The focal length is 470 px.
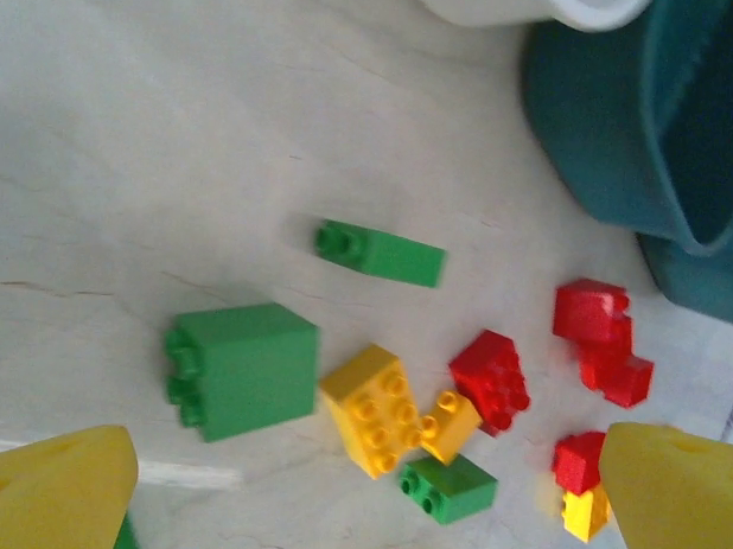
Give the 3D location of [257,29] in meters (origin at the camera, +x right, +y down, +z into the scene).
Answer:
(-0.035, -0.080, 0.150)

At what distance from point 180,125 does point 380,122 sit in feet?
0.255

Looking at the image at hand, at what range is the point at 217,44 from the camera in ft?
0.473

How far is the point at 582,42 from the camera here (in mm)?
192

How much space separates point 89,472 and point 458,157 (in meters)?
0.186

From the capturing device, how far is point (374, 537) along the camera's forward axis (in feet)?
0.787

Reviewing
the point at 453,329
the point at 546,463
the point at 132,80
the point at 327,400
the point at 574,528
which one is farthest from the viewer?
the point at 574,528

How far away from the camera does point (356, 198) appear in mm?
188

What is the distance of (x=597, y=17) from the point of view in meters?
0.148

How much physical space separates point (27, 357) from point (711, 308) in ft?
1.315

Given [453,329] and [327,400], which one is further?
[453,329]

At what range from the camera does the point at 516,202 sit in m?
0.248

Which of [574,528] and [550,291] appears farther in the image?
[574,528]

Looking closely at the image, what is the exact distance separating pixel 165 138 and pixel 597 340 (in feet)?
0.866

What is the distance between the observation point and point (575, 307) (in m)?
0.285

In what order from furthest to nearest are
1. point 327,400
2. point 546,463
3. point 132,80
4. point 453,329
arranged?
point 546,463 > point 453,329 > point 327,400 > point 132,80

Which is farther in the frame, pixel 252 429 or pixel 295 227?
pixel 295 227

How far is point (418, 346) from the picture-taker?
0.228 metres

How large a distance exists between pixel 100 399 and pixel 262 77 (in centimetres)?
11.7

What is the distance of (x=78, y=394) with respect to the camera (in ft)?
0.468

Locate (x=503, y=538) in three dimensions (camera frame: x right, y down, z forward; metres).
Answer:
(0.095, 0.183, 0.321)

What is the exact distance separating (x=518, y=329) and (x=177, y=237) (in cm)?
20.1

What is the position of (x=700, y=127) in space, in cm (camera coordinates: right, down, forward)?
(21.6, -9.5, 29.9)
